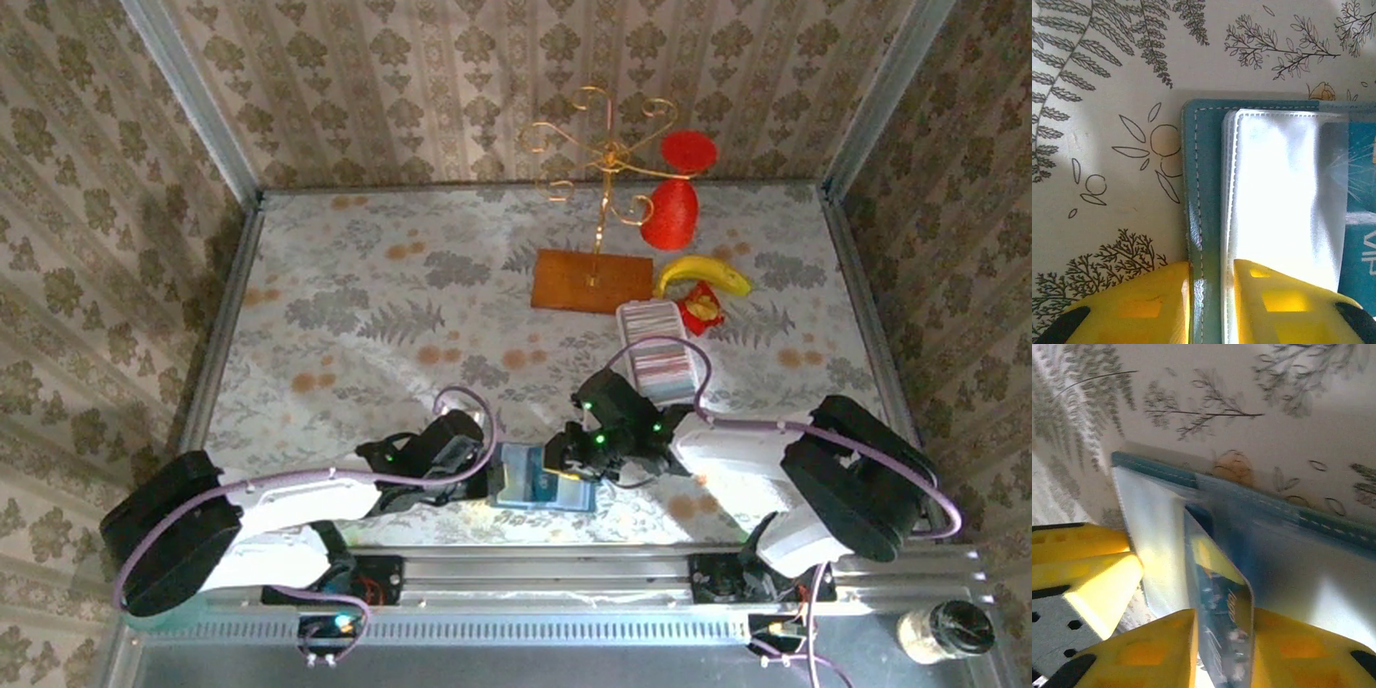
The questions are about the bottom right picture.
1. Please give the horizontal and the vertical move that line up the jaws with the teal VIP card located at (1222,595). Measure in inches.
Right: 0.0 inches, up: 0.3 inches
